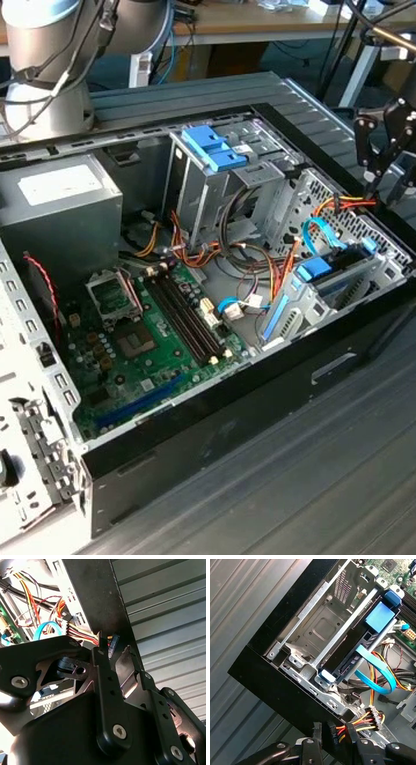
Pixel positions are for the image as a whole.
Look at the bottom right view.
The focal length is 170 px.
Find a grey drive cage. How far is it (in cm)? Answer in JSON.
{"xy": [322, 623], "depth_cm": 33.5}
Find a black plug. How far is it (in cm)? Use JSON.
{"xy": [332, 732], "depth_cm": 15.7}
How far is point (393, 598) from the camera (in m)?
0.171
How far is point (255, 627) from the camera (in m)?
0.344
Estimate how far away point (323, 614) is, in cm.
33.4
